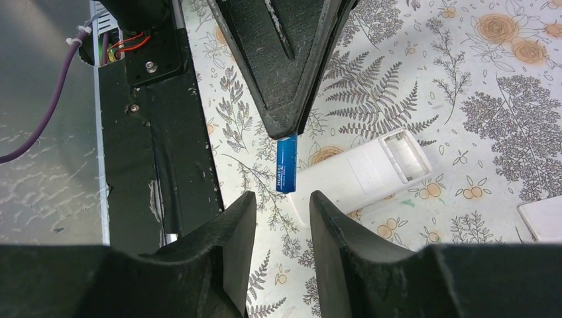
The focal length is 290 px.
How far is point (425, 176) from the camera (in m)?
0.254
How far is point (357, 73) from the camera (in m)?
0.313
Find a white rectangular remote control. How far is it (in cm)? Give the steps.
Pixel: (360, 173)
Endpoints: (293, 205), (422, 150)
Size in pixels = sqrt((422 - 293)^2 + (205 - 150)^2) = 140 px
Actual size ≈ 13.0 cm
Depth = focal length * actual size / size in pixels = 290 * 13.0 / 140 = 26.9 cm
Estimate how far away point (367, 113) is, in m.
0.297
